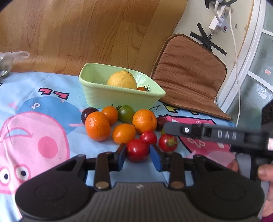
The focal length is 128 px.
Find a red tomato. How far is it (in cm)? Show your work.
Position in the image: (137, 149)
Opposite edges: (138, 138), (138, 162)
Size in the image = 162 − 138 = 24 px
Real size ≈ 2.9 cm
Distance from the camera = focal length × real size / size in the image = 128 × 2.9 / 24 = 15.5 cm
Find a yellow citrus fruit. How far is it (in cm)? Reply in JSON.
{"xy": [122, 79], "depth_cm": 24.6}
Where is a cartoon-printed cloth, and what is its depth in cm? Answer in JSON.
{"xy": [42, 123], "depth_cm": 14.9}
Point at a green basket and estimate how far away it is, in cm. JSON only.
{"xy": [109, 95], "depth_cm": 20.3}
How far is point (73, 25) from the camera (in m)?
0.265
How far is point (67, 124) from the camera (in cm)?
16.8
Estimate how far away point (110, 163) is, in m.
0.101
